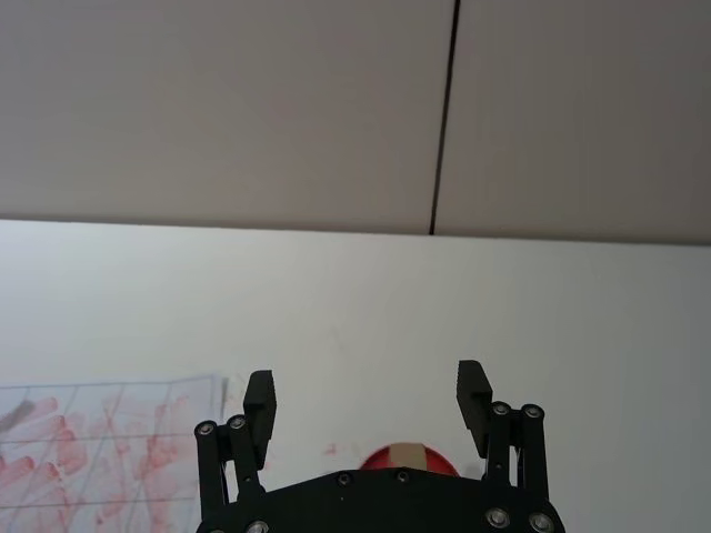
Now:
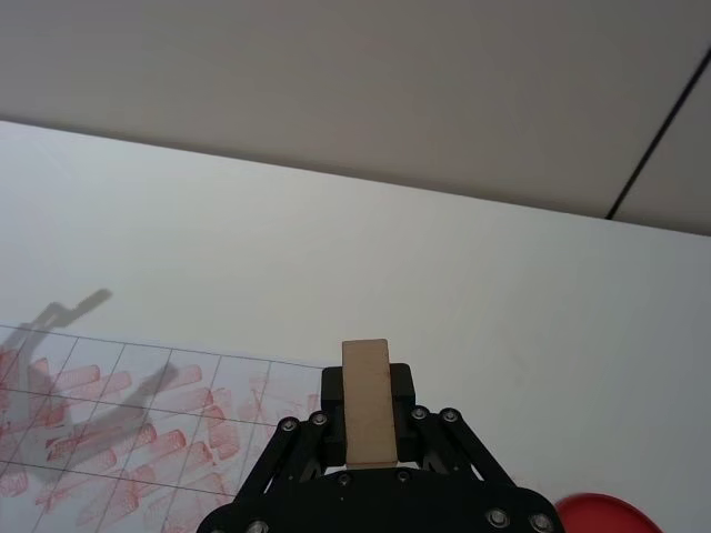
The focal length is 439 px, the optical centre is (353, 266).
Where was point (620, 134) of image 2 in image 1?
[403, 166]
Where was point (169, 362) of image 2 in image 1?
[26, 399]
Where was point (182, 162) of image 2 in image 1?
[55, 230]
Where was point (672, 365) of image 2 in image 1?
[465, 338]
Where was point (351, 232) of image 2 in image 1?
[204, 270]
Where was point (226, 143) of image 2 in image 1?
[98, 211]
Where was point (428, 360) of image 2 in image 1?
[264, 363]
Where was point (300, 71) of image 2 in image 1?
[147, 143]
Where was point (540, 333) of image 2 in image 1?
[360, 329]
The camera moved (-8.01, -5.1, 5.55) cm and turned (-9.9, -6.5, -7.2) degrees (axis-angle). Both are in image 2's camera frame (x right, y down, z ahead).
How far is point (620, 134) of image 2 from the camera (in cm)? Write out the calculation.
In image 1: (403, 166)
Lens distortion: small
Without the rotation = (403, 166) rotated by (9.9, 6.5, 7.2) degrees = (477, 90)
Disparity in x = 477 − 620 = -143 px
Pixels from centre = 477 − 353 = 124 px
Depth = (focal length × move right − pixels from centre × move ahead) ÷ disparity = (439 × (-8.01) − 124 × 5.55) ÷ (-143) = (-3516.39 − 688.2) ÷ (-143) = -4204.59 ÷ (-143) = 29.4 cm
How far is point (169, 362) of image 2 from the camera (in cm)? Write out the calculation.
In image 1: (26, 399)
Lens distortion: small
Without the rotation = (26, 399) rotated by (9.9, 6.5, 7.2) degrees = (97, 279)
Disparity in y = 279 − 362 = -83 px
Pixels from centre = 279 − 266 = 13 px
Depth = (focal length × move down − pixels from centre × move ahead) ÷ disparity = (439 × (-5.1) − 13 × 5.55) ÷ (-83) = (-2238.9 − 72.15) ÷ (-83) = -2311.05 ÷ (-83) = 27.8 cm
